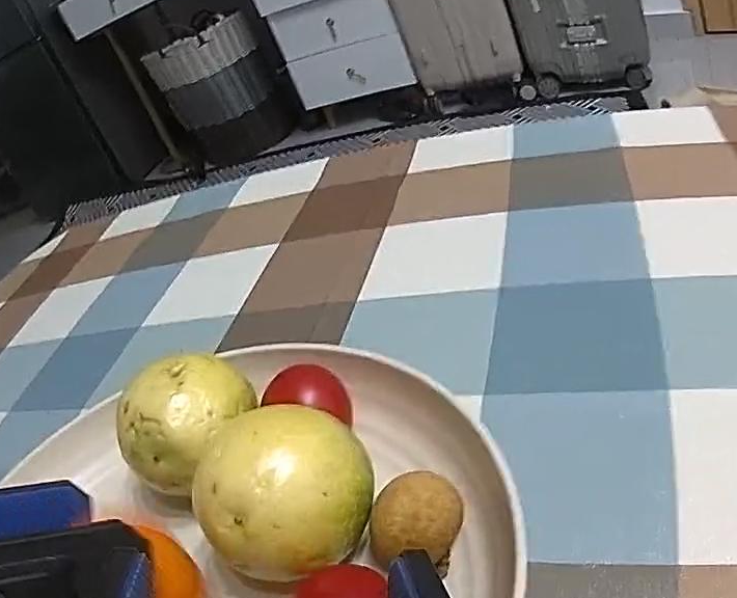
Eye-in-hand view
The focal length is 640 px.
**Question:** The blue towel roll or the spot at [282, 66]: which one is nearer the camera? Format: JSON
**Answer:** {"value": null}

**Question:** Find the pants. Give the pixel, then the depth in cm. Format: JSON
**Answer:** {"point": null, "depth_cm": null}

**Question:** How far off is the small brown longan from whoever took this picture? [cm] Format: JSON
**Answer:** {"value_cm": 15.8}

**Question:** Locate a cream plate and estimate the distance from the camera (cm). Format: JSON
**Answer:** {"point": [488, 460], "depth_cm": 16.7}

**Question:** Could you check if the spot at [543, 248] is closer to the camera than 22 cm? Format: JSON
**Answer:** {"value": false}

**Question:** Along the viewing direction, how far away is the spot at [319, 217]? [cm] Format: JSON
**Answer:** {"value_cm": 39.0}

